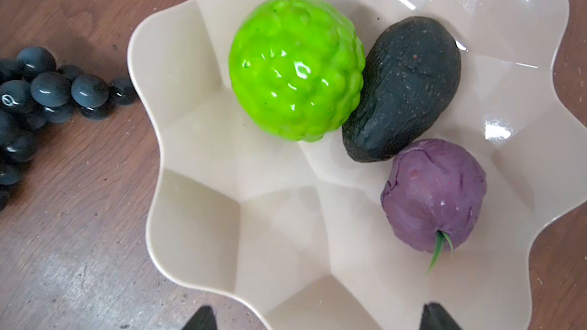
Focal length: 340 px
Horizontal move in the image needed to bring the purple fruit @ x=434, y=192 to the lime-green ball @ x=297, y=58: left.
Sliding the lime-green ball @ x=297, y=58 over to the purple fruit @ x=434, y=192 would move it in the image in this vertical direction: down.
